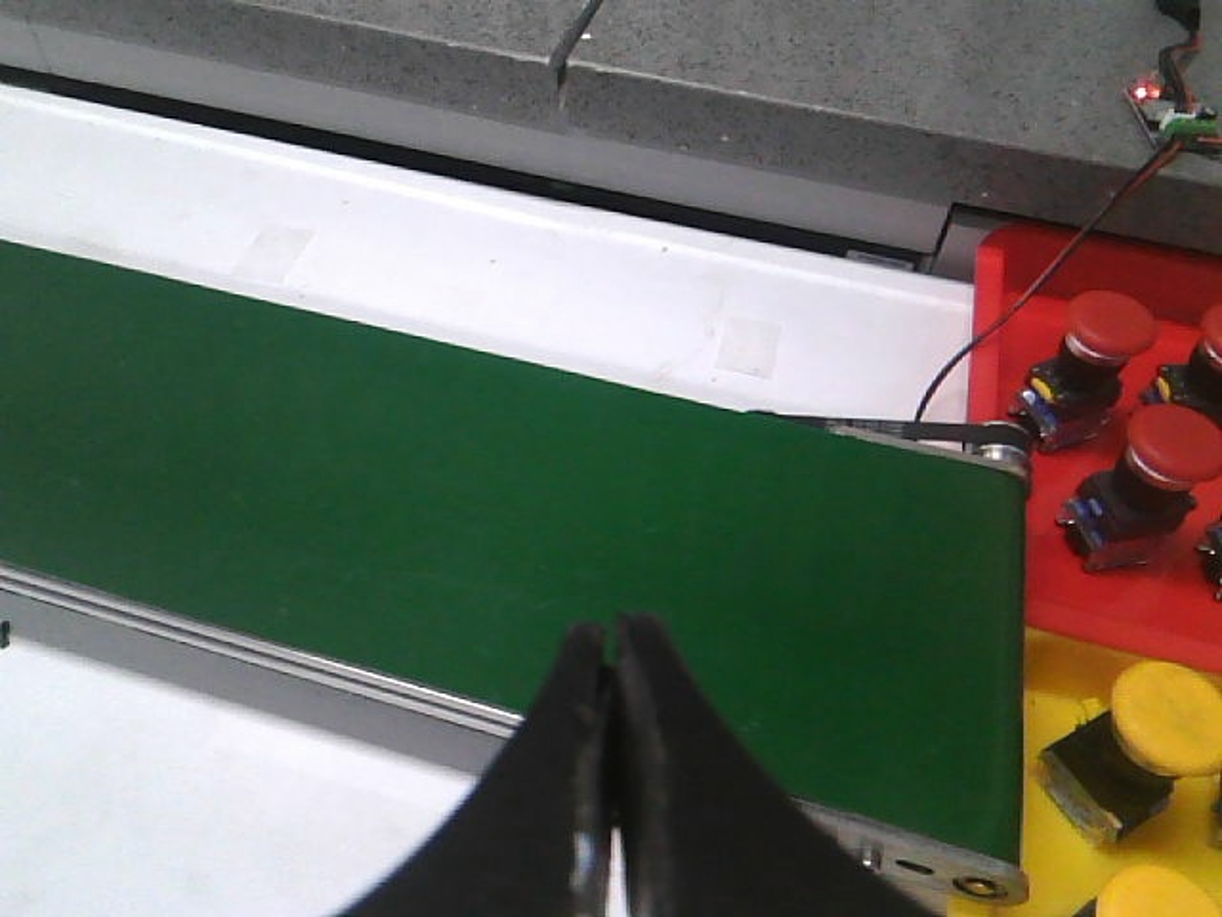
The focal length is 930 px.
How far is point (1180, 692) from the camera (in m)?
0.306
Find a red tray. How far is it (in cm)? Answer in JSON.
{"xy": [1156, 610], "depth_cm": 40.7}
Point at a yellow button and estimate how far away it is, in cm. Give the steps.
Position in the image: (1165, 707)
Opposite edges: (1166, 663), (1166, 774)
Apparent span = 774 - 663 = 111 px
Actual span ≈ 3.6 cm
Depth = focal length · actual span / apparent span = 930 · 3.6 / 111 = 30.2 cm
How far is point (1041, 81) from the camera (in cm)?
50.0
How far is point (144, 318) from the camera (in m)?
0.417
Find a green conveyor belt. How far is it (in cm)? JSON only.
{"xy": [401, 505], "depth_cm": 35.8}
